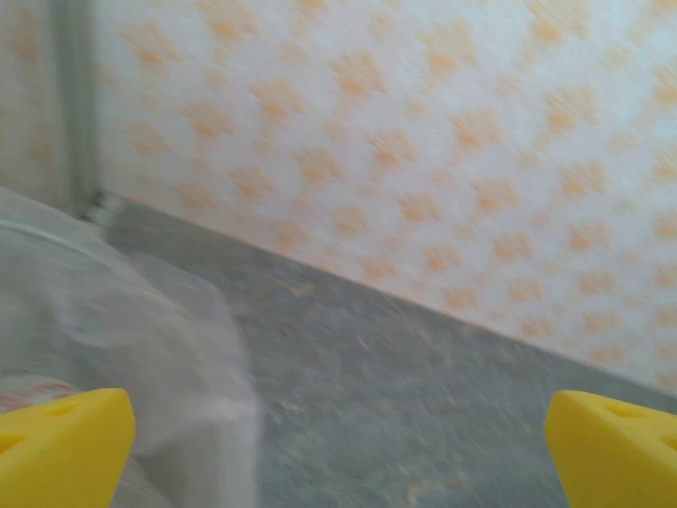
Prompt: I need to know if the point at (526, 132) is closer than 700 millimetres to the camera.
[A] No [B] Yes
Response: [B]

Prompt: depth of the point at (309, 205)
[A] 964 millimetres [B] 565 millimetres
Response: [B]

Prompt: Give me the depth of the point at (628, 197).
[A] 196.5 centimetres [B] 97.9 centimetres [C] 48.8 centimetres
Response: [C]

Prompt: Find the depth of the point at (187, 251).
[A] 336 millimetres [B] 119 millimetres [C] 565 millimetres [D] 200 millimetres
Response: [C]

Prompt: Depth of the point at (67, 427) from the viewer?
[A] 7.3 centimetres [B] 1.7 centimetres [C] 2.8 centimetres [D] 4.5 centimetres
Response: [A]

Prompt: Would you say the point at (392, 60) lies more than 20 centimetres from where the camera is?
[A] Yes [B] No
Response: [A]

